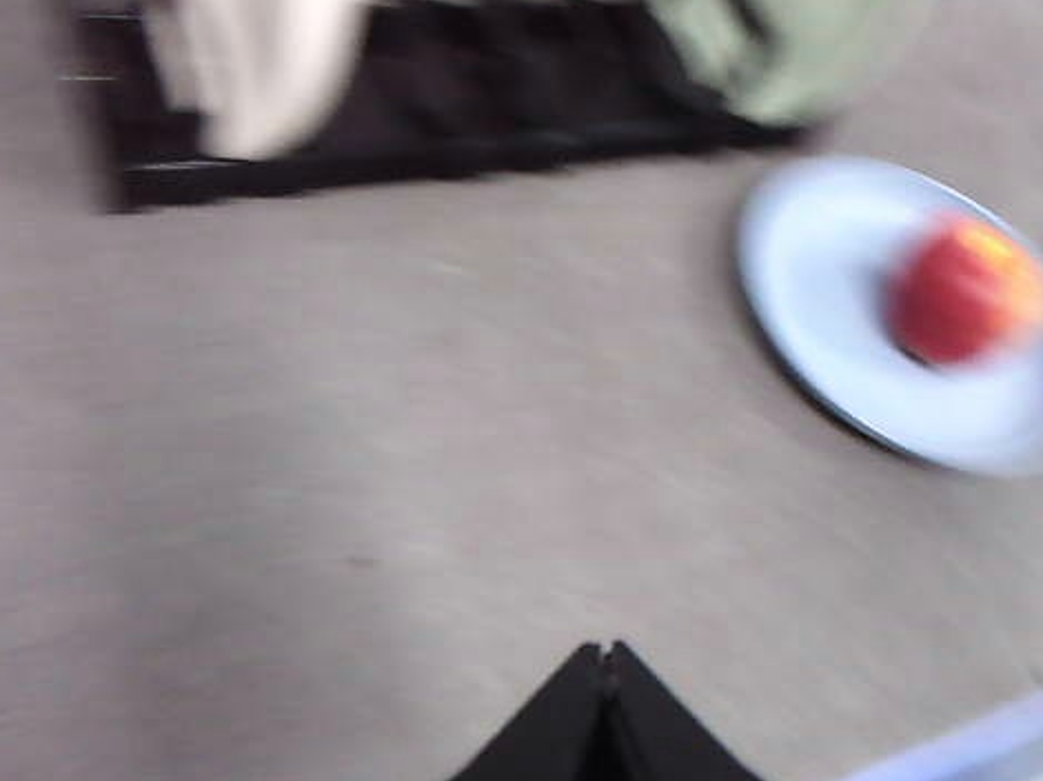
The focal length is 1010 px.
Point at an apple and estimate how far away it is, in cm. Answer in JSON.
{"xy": [964, 291], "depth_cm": 51.1}
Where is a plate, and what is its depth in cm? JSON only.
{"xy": [835, 293], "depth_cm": 55.8}
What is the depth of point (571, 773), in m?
0.10
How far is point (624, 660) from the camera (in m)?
0.12
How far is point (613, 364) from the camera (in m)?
0.50
